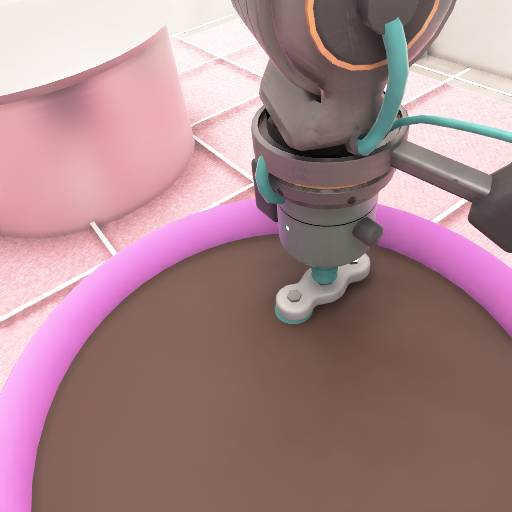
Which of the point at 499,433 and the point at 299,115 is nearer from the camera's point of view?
the point at 299,115

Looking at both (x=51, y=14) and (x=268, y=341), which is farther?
(x=51, y=14)

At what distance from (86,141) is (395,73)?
297 millimetres

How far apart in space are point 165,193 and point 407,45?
332 mm

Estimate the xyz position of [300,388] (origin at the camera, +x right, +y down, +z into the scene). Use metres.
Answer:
(0.024, 0.071, 0.232)

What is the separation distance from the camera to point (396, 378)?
23.0cm

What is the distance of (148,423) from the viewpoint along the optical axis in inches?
8.98

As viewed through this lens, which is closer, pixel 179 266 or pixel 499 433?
pixel 499 433

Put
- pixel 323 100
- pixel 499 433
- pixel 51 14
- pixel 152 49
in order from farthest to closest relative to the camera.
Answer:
pixel 51 14
pixel 152 49
pixel 499 433
pixel 323 100

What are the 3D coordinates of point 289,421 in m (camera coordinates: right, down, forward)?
(0.017, 0.084, 0.220)

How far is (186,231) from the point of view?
1.001 feet

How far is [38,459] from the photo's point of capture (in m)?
0.221

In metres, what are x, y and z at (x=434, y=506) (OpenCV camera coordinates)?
(0.077, 0.108, 0.187)

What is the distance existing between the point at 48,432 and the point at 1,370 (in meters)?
0.110

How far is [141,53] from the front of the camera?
14.40 inches

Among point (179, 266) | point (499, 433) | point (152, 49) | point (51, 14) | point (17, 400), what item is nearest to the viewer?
point (499, 433)

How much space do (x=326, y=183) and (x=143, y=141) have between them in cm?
26.8

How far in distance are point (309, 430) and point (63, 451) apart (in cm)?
12.7

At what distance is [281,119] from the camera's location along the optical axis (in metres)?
0.177

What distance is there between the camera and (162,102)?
40.5 cm

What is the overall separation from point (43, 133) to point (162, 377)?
0.224 metres

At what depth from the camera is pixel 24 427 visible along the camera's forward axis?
0.221 metres

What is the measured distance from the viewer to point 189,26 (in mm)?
1461
